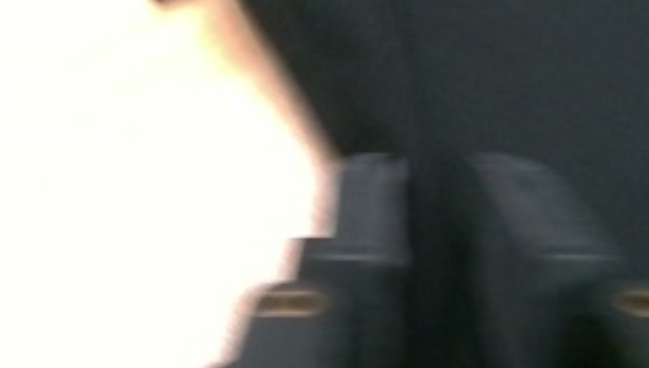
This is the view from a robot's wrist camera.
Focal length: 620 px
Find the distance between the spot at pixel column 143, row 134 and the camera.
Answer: Close to 135 mm.
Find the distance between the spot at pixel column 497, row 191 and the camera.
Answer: Close to 90 mm.
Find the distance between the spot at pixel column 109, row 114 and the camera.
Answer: Close to 137 mm.
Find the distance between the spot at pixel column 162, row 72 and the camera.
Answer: Close to 140 mm.
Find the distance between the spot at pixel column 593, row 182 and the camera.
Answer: Close to 123 mm.
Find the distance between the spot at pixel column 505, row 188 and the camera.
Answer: Close to 90 mm.
